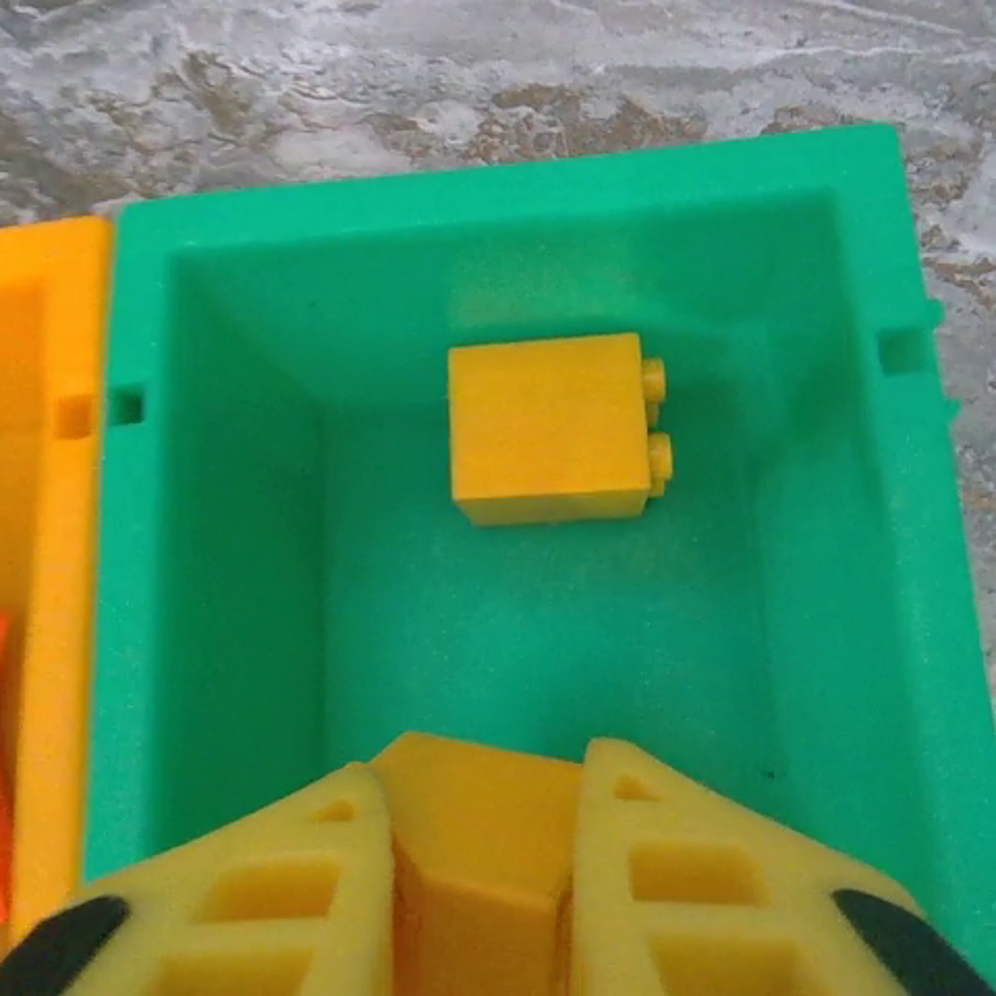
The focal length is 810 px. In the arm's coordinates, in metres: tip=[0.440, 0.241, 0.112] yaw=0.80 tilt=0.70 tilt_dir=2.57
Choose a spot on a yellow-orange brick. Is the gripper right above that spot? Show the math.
Yellow-orange brick: at (476, 820)
Spot straight below the gripper: (476, 805)
Gap right in the picture: about 0.002 m
Gap up in the picture: about 0.001 m
Picture right, in the arm's axes = (cos(yaw), sin(yaw)) = (cos(0.80), sin(0.80)) = (0.697, 0.717)
Picture up, in the arm's axes = (-sin(yaw), cos(yaw)) = (-0.717, 0.697)
Move = gap right * picture right + gap up * picture up = 0.002 * (0.697, 0.717) + 0.001 * (-0.717, 0.697) = (0.001, 0.002) m
Target = tip + move = (0.440, 0.241) + (0.001, 0.002) = (0.441, 0.243) m
Length of the move = sqrt(0.001^2 + 0.002^2) = 0.002 m
Lined up (within 0.02 m)? 0.002 < 0.02, so yes
